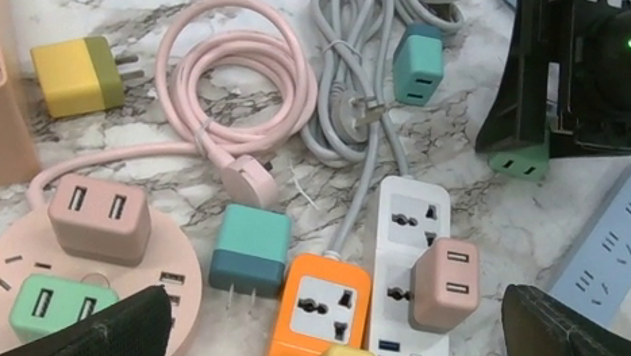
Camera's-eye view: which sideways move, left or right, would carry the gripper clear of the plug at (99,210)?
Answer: right
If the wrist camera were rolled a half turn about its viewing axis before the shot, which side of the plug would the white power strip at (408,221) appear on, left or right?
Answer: left
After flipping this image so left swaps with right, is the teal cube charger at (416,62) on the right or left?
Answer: left
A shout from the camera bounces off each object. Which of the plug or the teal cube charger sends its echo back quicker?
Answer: the plug
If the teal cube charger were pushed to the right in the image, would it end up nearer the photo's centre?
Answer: no
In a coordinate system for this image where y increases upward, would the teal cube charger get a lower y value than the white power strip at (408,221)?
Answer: no
